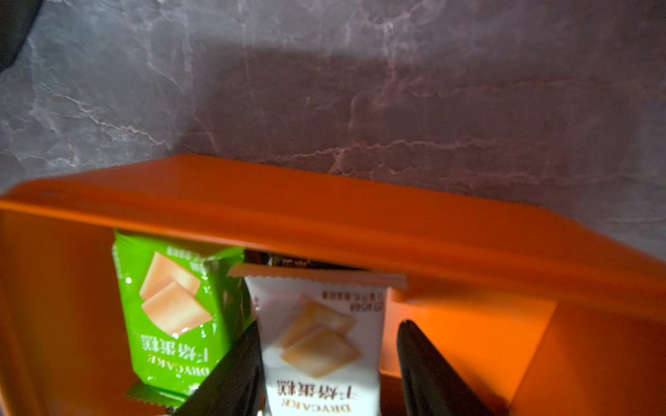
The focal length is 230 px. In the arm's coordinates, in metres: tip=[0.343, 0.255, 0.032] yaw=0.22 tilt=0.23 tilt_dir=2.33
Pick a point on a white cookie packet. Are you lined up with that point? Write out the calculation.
White cookie packet: at (321, 360)
Where the gripper would land: (330, 337)
Gap right in the image ≈ -0.001 m
Gap up in the image ≈ 0.008 m, ignoring height (the point only appears below the landing spot because of the viewpoint)
Image right, in the arm's axes = (cos(yaw), sin(yaw)) = (cos(0.22), sin(0.22)) = (0.976, 0.218)
Image up, in the arm's axes = (-sin(yaw), cos(yaw)) = (-0.218, 0.976)
Move = gap right * image right + gap up * image up = -0.001 * (0.976, 0.218) + 0.008 * (-0.218, 0.976) = (-0.003, 0.008) m
Goal = tip + move = (0.343, 0.255) + (-0.003, 0.008) = (0.340, 0.263) m
Distance to move = sqrt((-0.003)^2 + 0.008^2) = 0.009 m
Lined up (within 0.02 m)? 0.009 < 0.02, so yes
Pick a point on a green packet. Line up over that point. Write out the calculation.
Green packet: at (169, 306)
Where the gripper would land: (330, 337)
Gap right in the image ≈ -0.057 m
Gap up in the image ≈ 0.019 m
Image right, in the arm's axes = (cos(yaw), sin(yaw)) = (cos(0.22), sin(0.22)) = (0.976, 0.218)
Image up, in the arm's axes = (-sin(yaw), cos(yaw)) = (-0.218, 0.976)
Move = gap right * image right + gap up * image up = -0.057 * (0.976, 0.218) + 0.019 * (-0.218, 0.976) = (-0.060, 0.006) m
Goal = tip + move = (0.343, 0.255) + (-0.060, 0.006) = (0.283, 0.261) m
Distance to move = sqrt((-0.060)^2 + 0.006^2) = 0.060 m
Lined up before the move (within 0.02 m)? 0.060 >= 0.02, so no
